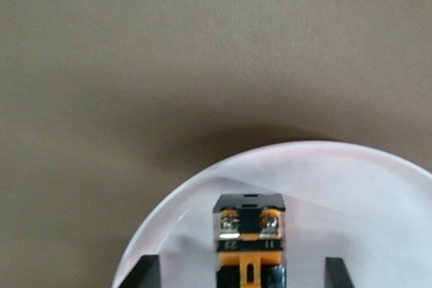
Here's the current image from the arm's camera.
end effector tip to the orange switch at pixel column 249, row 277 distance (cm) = 1.1
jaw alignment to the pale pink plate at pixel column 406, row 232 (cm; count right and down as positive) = [+7.7, -1.1]
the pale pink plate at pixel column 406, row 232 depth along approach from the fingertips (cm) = 2.0
